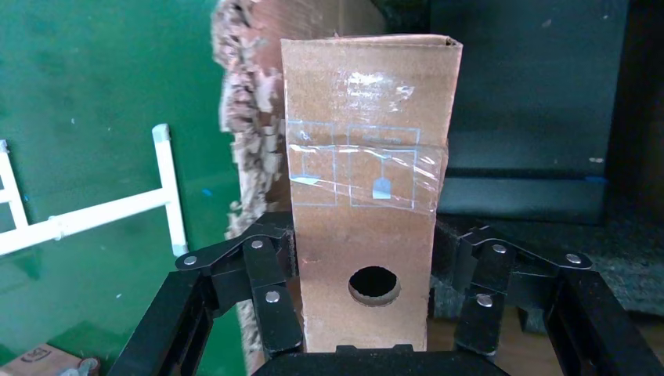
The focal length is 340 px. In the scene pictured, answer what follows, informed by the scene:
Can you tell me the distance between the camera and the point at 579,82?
304 millimetres

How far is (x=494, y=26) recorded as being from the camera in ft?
1.03

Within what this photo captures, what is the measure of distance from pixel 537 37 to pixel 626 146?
13.0cm

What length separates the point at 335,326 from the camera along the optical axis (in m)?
0.15

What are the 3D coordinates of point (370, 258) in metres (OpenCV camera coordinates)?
(0.015, 0.026, 0.136)

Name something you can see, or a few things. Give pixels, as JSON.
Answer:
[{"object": "taped box", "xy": [367, 196]}]

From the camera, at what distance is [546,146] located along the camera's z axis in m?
0.33

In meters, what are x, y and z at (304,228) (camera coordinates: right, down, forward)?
(-0.011, 0.014, 0.135)

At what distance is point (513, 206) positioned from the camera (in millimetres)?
336

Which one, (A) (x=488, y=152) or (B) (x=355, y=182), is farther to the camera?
(A) (x=488, y=152)

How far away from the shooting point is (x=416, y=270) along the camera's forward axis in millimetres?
135

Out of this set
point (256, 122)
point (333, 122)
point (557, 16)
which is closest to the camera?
point (333, 122)

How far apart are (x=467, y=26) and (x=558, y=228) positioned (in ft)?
0.69

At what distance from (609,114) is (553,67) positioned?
0.07 metres

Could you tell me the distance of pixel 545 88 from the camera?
0.31 m

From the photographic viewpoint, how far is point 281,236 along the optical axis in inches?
5.09

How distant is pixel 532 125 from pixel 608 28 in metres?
0.10

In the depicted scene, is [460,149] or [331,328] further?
[460,149]
